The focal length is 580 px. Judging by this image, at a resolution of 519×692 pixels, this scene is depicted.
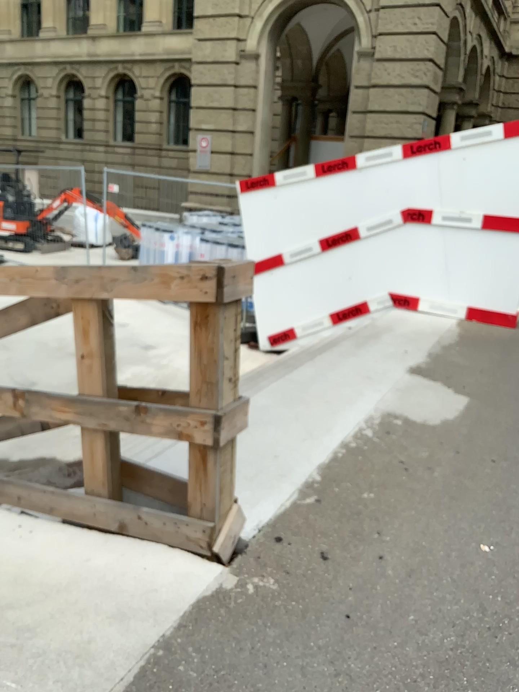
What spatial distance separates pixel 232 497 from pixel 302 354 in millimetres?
2452

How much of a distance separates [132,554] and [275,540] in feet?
1.82

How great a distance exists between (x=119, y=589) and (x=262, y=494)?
2.64 ft

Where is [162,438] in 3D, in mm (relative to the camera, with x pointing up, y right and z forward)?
(-360, -377, 2230)

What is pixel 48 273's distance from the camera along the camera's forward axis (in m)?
2.23

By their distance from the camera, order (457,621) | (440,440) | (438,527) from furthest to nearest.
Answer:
(440,440), (438,527), (457,621)

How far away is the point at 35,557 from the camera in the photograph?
2.22 meters

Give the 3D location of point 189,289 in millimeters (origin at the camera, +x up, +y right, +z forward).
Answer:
(182, -237, 1937)

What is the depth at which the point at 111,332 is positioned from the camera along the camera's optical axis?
2.29 metres

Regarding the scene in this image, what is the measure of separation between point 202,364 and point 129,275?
0.40 m

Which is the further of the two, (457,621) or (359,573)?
(359,573)

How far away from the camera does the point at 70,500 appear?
245 cm

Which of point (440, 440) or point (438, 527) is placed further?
point (440, 440)

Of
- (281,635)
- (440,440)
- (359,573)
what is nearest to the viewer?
(281,635)

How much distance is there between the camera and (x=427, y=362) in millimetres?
4629

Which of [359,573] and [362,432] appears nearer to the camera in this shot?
[359,573]

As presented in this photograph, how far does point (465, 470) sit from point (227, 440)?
1510 millimetres

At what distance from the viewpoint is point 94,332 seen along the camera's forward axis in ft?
7.36

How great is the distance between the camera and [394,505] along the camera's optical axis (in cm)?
263

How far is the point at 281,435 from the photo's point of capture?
10.5 feet

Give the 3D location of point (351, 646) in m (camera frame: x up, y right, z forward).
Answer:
(-0.95, 0.29, 1.84)

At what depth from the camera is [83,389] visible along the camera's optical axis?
7.64 ft

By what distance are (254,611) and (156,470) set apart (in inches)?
29.5
